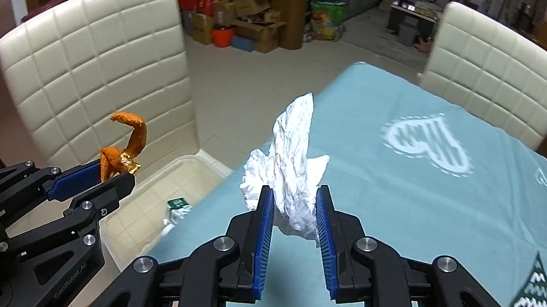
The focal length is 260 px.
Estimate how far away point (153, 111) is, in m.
0.537
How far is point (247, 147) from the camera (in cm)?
138.7
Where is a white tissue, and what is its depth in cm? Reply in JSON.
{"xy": [293, 175], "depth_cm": 13.1}
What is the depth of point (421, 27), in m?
2.671
